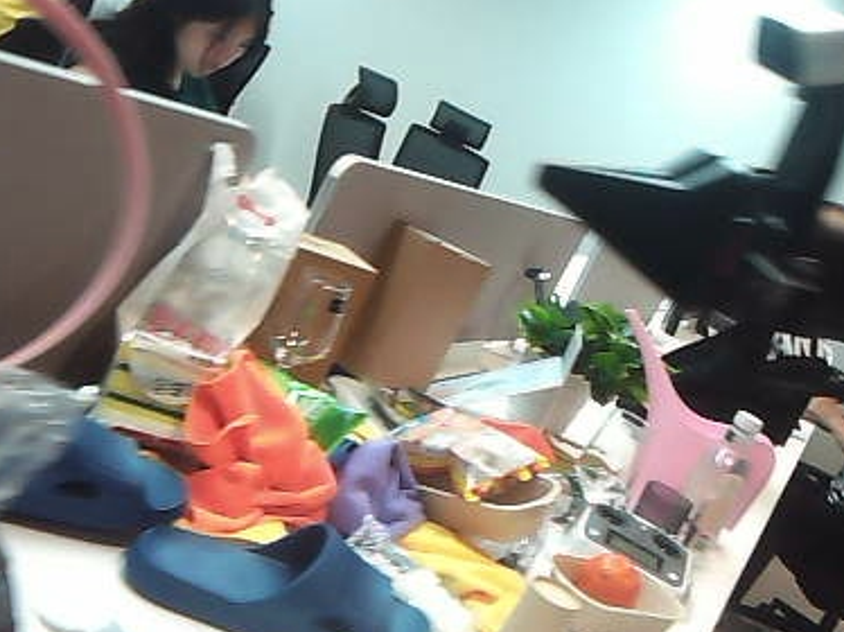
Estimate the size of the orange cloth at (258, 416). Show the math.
Physical size ≈ 16.0 cm
Endpoints: (257, 361), (262, 519)
Size in pixels = √((262 - 257)² + (519 - 361)²) = 158 px
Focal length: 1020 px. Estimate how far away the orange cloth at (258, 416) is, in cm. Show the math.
Distance from the camera = focal length × physical size / size in pixels = 1020 × 16.0 / 158 = 103.3 cm
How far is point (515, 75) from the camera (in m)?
5.066
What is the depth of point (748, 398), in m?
2.065
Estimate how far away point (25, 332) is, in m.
0.988
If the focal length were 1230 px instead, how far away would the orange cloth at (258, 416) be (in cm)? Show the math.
Distance from the camera = focal length × physical size / size in pixels = 1230 × 16.0 / 158 = 124.6 cm
